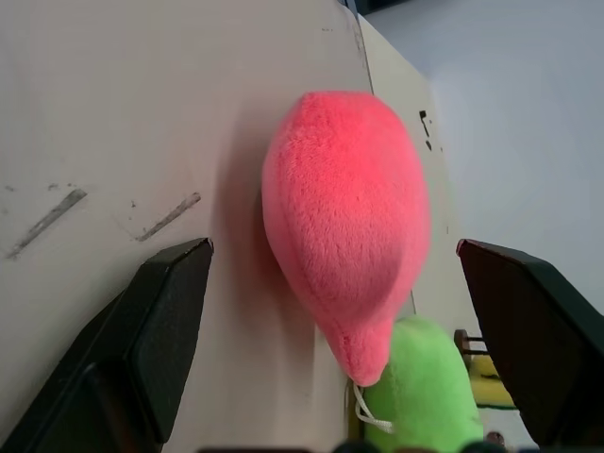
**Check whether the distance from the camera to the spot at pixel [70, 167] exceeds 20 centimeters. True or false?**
false

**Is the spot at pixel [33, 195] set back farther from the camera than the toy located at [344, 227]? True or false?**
false

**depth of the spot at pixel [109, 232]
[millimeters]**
Seen from the camera, the spot at pixel [109, 232] lies at a depth of 87 millimeters.

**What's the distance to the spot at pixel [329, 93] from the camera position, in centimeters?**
The spot at pixel [329, 93] lies at roughly 11.7 centimeters from the camera.

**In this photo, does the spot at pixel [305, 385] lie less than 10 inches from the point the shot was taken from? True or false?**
true

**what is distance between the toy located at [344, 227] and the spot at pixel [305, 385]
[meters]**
The vector from the toy located at [344, 227] to the spot at pixel [305, 385] has a length of 0.080 meters.

